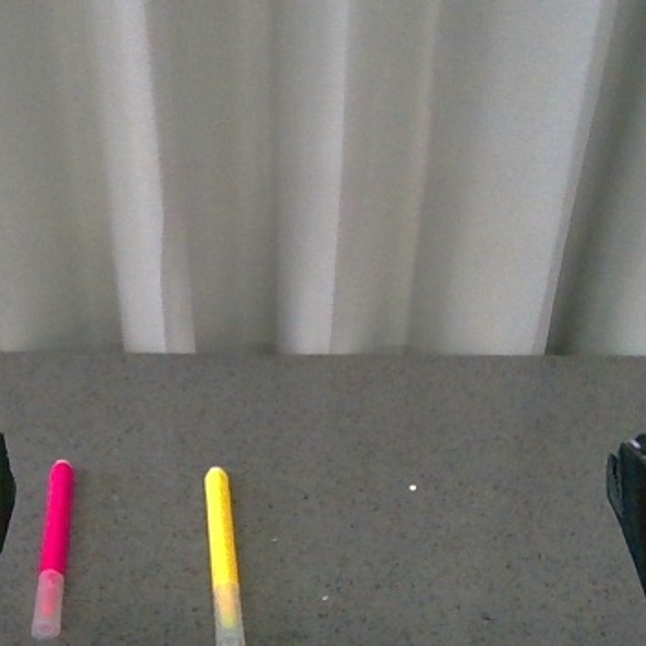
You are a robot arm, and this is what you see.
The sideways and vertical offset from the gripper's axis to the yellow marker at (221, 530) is 0.020 m left and 0.286 m down.
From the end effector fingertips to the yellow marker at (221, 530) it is 0.375 m.
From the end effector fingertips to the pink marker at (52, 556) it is 0.386 m.
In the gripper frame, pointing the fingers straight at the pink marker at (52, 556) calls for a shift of 0.122 m left and 0.289 m down.
